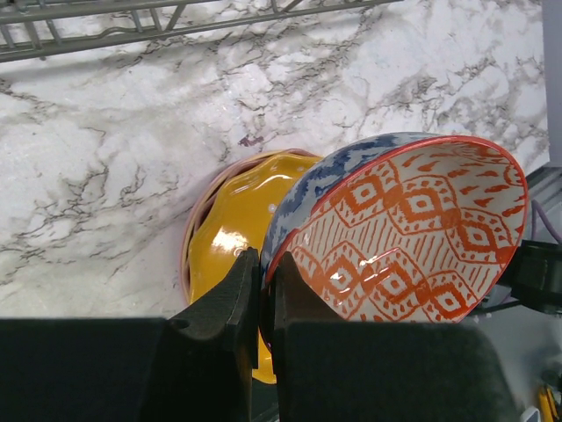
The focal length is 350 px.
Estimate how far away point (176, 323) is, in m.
0.072
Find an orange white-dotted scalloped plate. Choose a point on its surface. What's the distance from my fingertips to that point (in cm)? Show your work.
Where the fingertips would meet: pixel (268, 259), depth ≈ 14.9 cm
Orange white-dotted scalloped plate: pixel (234, 224), depth ≈ 27.4 cm
Ahead = object depth - fingertip depth = 27.4 - 14.9 = 12.5 cm
Right of the fingertips ≈ -3.2 cm
Down from the fingertips ≈ -1.1 cm
Straight-line distance = √(ahead² + right² + down²) = √(12.5² + (-3.2)² + (-1.1)²) = 12.9 cm
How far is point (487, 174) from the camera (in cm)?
13.5
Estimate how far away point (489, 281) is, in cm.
16.0
